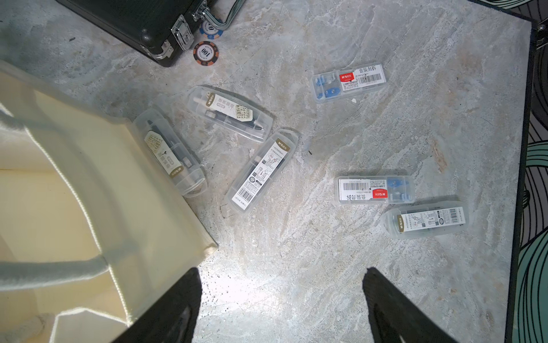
**Looking at this image, is the poker chip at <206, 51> too wide for a gripper whose fingers open to 2.1 centimetres? Format: JSON**
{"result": true}

**Which 3D move takes the poker chip at <206, 51> to the white label at <157, 144>, stated as camera left/right, up/down and forward/back distances? Answer in cm. Count right and down and forward as positive. Format: JSON**
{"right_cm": -5.7, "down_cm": 15.0, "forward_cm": -4.1}

**Hey, in this wrist-cam shot, is the white label down or up from the black briefcase? Format: JSON**
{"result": "down"}

